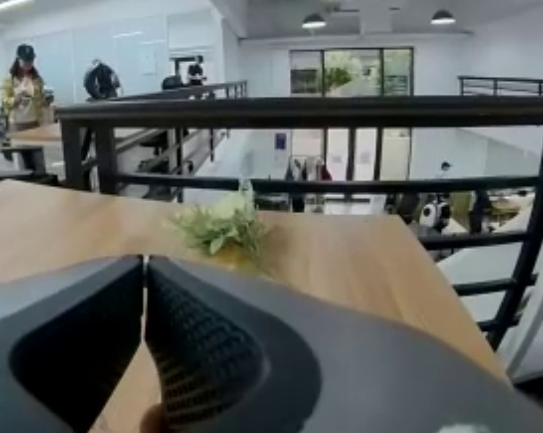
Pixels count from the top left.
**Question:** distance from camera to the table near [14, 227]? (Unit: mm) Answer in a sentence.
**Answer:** The table near [14, 227] appears at a camera distance of 546mm.

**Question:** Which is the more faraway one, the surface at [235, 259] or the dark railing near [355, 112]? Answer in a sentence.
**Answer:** Measured from the camera, the farther of the surface at [235, 259] and the dark railing near [355, 112] is the dark railing near [355, 112].

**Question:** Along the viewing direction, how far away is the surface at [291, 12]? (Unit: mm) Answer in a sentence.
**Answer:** The depth of the surface at [291, 12] is 5525mm.

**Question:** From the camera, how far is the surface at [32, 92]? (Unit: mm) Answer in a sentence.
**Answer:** In this image, the depth of the surface at [32, 92] is roughly 1889mm.

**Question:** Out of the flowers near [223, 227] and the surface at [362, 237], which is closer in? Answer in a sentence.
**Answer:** When the flowers near [223, 227] and the surface at [362, 237] are compared by distance to the camera, the closer is the flowers near [223, 227].

